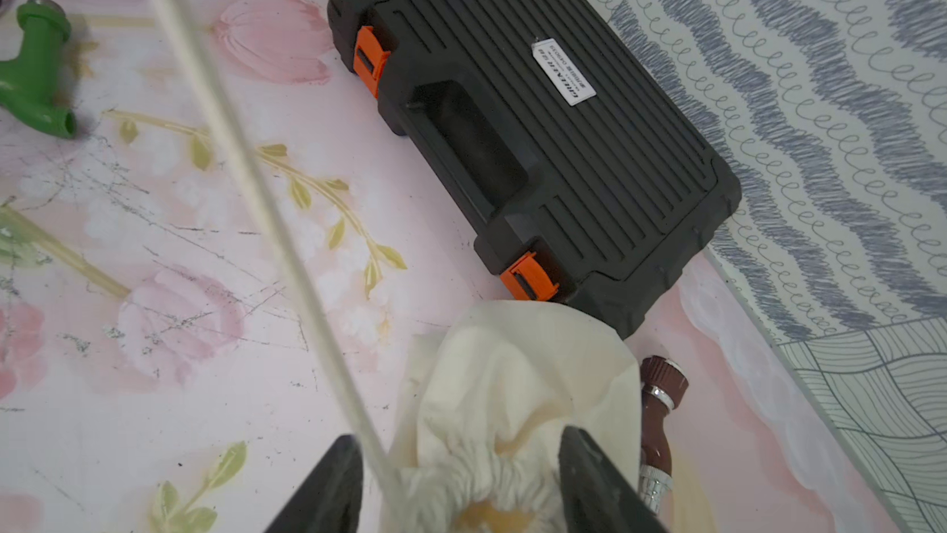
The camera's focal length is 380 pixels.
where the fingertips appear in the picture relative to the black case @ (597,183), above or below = Below.
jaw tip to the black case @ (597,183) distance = 0.271m.
